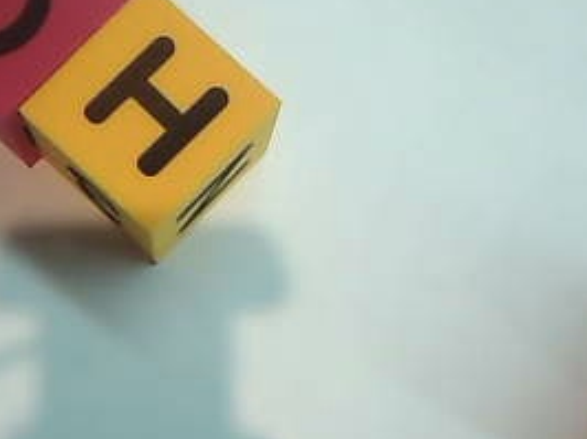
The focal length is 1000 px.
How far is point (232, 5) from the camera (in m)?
0.323
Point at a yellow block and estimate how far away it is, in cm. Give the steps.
Pixel: (151, 118)
Edge pixels: (85, 188), (222, 48)
Apparent size = sqrt((222 - 85)**2 + (188 - 48)**2) = 196 px
Actual size ~ 5.1 cm
Depth = focal length * actual size / apparent size = 1000 * 5.1 / 196 = 26.0 cm
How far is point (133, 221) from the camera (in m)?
0.260
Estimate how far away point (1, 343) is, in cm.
30.4
